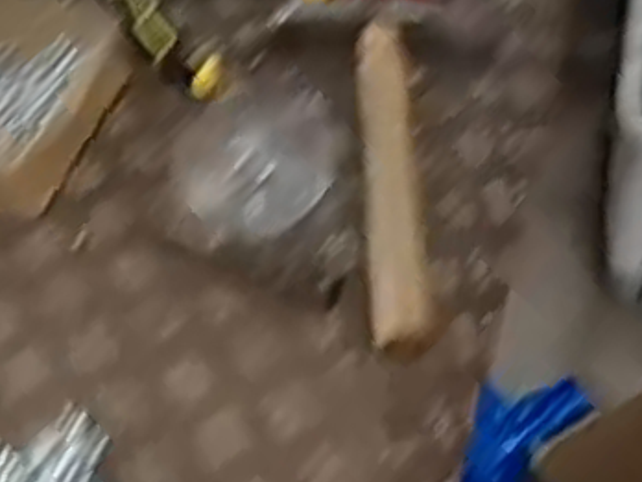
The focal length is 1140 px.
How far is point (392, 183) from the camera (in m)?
0.552
